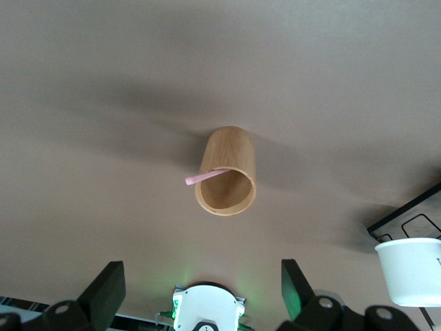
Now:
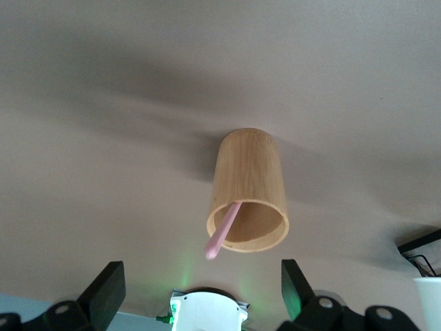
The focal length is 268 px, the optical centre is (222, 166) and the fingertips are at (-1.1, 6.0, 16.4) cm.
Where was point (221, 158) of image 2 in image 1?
[206, 147]
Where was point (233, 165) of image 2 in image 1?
[215, 149]
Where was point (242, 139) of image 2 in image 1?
[222, 133]
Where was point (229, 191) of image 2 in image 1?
[210, 164]
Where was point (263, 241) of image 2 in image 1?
[239, 206]
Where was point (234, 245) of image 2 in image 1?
[217, 210]
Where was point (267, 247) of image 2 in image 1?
[242, 210]
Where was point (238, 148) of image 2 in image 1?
[219, 139]
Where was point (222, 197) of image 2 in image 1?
[204, 169]
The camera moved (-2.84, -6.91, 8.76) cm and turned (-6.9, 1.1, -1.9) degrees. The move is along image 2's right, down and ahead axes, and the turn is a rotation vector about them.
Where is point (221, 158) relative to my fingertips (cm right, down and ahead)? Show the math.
In image 1: (206, 147)
Lens distortion: small
Without the rotation = (206, 147) rotated by (6.9, -1.1, 1.9) degrees = (202, 113)
Disparity in y = 113 − 158 = -45 px
Pixels from centre = 113 − 166 = -53 px
Depth = (focal length × move down − pixels from centre × move ahead) ÷ disparity = (268 × (-6.91) − (-53) × 8.76) ÷ (-45) = (-1851.88 − (-464.28)) ÷ (-45) = -1387.6 ÷ (-45) = 30.8 cm
Right of the camera = (x − centre x) × depth ÷ focal length = (221 − 222) × 30.8 ÷ 268 = -0.1 cm
Down from the camera = (y − centre y) × depth ÷ focal length = (158 − 166) × 30.8 ÷ 268 = -0.9 cm
Offset = (right, down, depth) − fingertips = (-0.1, -0.9, 30.8) − (-1.1, 6.0, 16.4) = (1.0, -6.9, 14.4) cm
Between the fingers? no
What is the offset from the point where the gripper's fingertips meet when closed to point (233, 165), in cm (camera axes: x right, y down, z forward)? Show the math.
In image 1: (215, 149)
Lens distortion: small
Without the rotation = (215, 149) rotated by (6.9, -1.1, 1.9) degrees = (211, 116)
Disparity in y = 116 − 165 = -49 px
Pixels from centre = 116 − 166 = -50 px
Depth = (focal length × move down − pixels from centre × move ahead) ÷ disparity = (268 × (-6.91) − (-50) × 8.76) ÷ (-49) = (-1851.88 − (-438)) ÷ (-49) = -1413.88 ÷ (-49) = 28.9 cm
Right of the camera ≈ 1.3 cm
Down from the camera ≈ -0.2 cm
Offset = (right, down, depth) − fingertips = (1.3, -0.2, 28.9) − (-1.1, 6.0, 16.4) = (2.4, -6.2, 12.5) cm
Between the fingers? no
